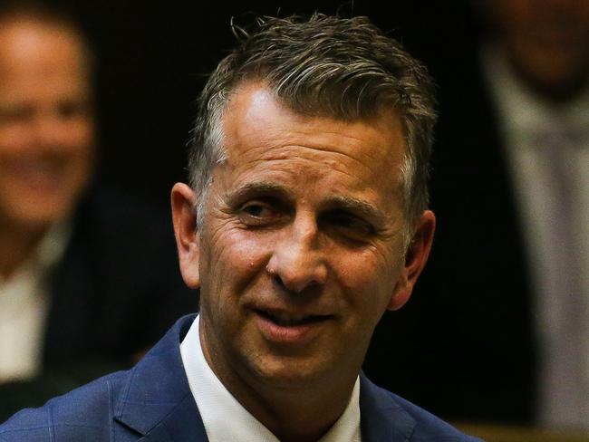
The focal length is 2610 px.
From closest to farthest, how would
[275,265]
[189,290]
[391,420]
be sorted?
[275,265] → [391,420] → [189,290]

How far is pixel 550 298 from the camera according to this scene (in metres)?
10.5

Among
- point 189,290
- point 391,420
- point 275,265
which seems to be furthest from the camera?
point 189,290

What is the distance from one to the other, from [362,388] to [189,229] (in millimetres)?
596

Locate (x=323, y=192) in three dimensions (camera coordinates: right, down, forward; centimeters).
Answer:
(6, -6, 513)

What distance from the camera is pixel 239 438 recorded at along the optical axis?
17.7 feet

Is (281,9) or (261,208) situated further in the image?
(281,9)

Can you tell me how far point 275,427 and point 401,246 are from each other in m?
0.48

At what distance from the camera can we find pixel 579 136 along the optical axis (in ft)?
34.4

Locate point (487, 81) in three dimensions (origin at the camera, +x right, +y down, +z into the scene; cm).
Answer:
(79, -57, 1064)

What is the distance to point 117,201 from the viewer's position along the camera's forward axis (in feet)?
33.5

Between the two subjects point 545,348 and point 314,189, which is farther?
point 545,348

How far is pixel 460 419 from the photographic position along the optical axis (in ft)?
34.6

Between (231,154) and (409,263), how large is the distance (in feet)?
2.31

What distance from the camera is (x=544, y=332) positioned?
34.3 ft

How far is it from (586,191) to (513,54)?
68cm

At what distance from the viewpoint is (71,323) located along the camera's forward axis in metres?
9.51

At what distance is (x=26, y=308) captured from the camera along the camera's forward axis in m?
9.70

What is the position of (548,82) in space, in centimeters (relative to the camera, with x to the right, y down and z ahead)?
(104, -57, 1067)

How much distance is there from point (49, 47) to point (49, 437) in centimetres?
488

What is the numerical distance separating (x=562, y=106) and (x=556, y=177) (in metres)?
0.31

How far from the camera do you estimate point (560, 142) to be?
34.5 ft

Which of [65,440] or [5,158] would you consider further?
[5,158]
